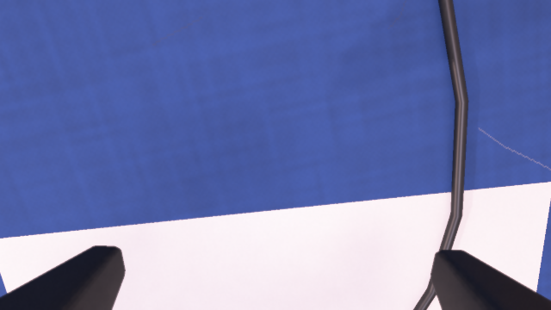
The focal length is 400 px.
Depth of the surface at (27, 232) from the viewer?
Answer:
151 mm
Need depth of the surface at (298, 282) from the camera.
Answer:
168 mm
What's the z-distance of the surface at (113, 201) from the camera?
Answer:
150 mm
How far does the surface at (337, 34) sit from the surface at (113, 201)?
Answer:
101 mm
Who's closer to the camera, the surface at (491, 210) or the surface at (337, 34)?
Answer:
the surface at (337, 34)
Distance of the surface at (361, 50) from camera < 80 mm?
Answer:
no
